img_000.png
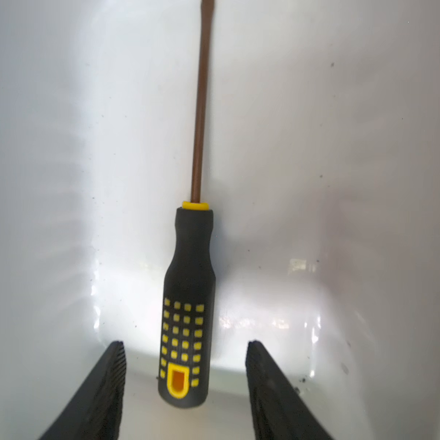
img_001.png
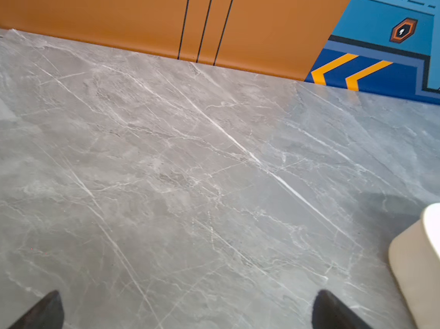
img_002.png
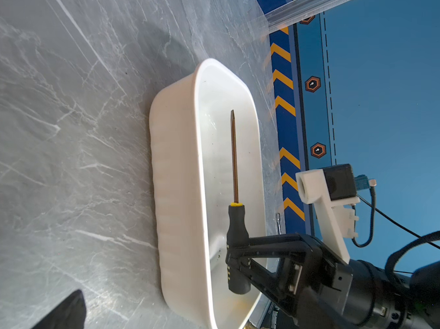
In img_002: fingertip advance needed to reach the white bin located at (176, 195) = 10.1 centimetres
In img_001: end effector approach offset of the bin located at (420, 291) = 10.3 centimetres
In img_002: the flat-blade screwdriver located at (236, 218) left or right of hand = right
